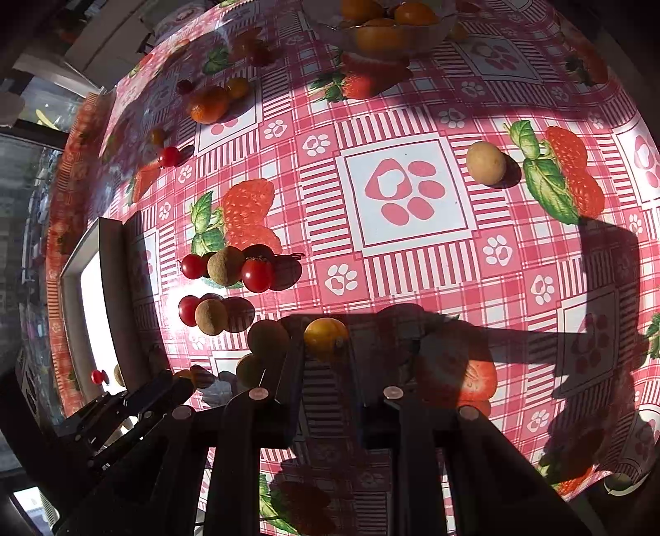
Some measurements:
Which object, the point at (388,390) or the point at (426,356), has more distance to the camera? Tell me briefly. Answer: The point at (426,356) is deeper.
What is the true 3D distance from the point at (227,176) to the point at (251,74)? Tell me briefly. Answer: They're about 11.8 centimetres apart.
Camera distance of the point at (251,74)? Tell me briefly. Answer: Somewhere near 17.7 centimetres.
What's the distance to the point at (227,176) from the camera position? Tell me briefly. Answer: I'd say 17.9 centimetres.
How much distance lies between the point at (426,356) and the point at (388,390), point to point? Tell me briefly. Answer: That's roughly 6.9 centimetres.
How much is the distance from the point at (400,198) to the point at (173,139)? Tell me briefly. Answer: They're about 24.0 centimetres apart.
